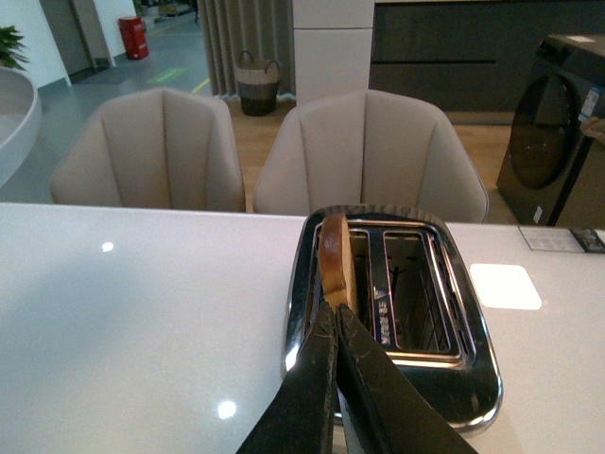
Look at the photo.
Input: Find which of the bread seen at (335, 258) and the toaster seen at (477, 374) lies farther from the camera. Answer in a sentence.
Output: For the bread seen at (335, 258) versus the toaster seen at (477, 374), the deeper object is the bread.
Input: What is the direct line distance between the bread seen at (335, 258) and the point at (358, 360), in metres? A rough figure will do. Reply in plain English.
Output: Straight-line distance, the bread seen at (335, 258) to the point at (358, 360): 0.21 m.
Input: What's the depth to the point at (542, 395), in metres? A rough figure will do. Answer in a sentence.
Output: In camera coordinates, the point at (542, 395) has a depth of 0.43 m.
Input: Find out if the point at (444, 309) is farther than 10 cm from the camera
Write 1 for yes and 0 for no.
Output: 1
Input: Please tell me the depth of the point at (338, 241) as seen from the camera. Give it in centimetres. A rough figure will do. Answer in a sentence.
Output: From the lens, the point at (338, 241) is about 30 cm away.
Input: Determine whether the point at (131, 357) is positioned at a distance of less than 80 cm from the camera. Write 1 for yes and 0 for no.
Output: 1
